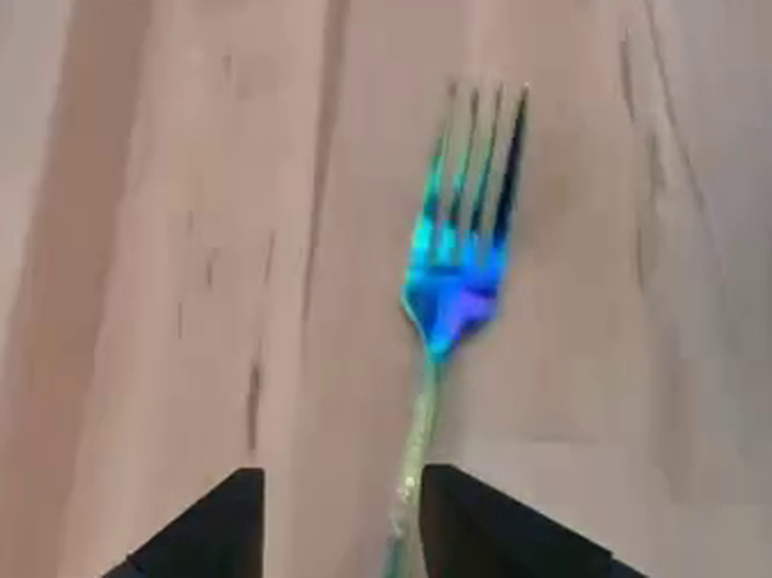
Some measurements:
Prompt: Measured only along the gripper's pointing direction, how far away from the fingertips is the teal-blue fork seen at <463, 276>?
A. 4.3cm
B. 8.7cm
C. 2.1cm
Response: B

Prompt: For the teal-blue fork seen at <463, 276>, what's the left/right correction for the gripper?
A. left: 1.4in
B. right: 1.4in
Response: B

